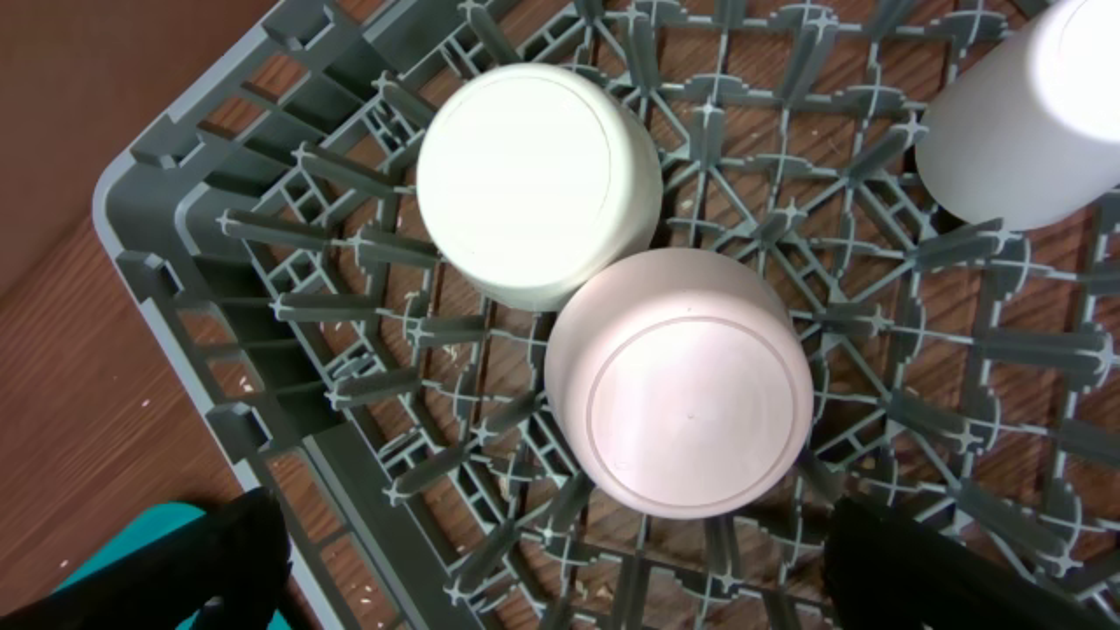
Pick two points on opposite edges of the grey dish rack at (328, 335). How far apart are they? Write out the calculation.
True size ≈ 46.6 cm
Opposite edges: (142, 314), (1101, 314)
Size in the image = 1101 - 142 = 959 px
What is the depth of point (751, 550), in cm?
30.7
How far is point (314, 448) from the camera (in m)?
0.305
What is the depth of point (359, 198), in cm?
35.3
